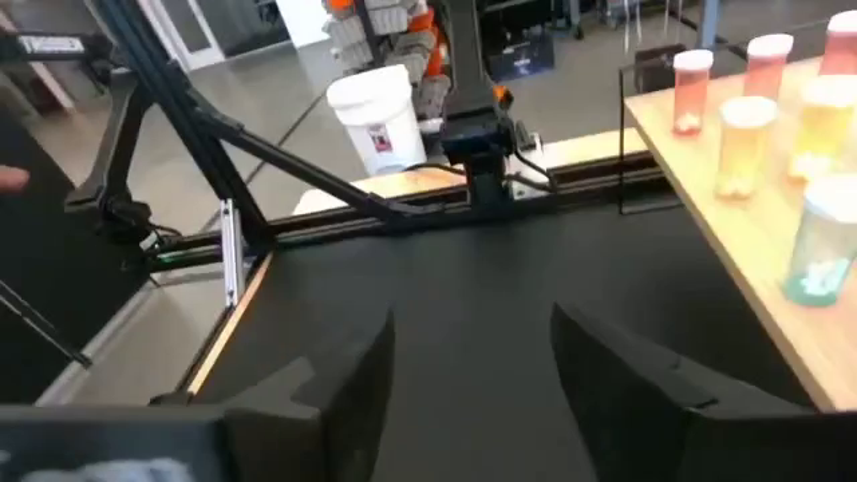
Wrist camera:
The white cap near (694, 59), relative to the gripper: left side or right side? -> Right
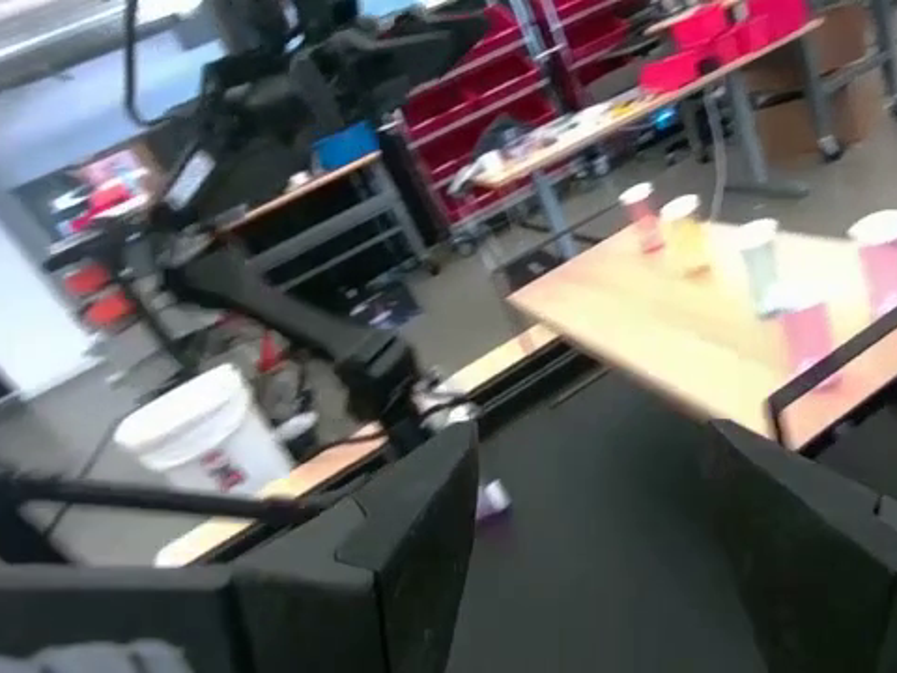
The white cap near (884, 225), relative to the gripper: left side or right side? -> Right
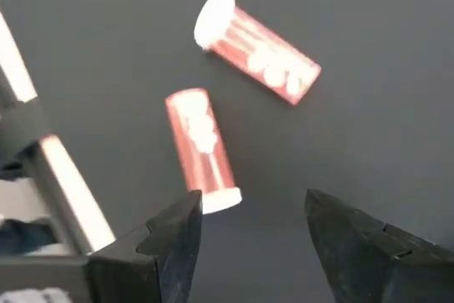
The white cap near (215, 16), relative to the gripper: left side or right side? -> Left
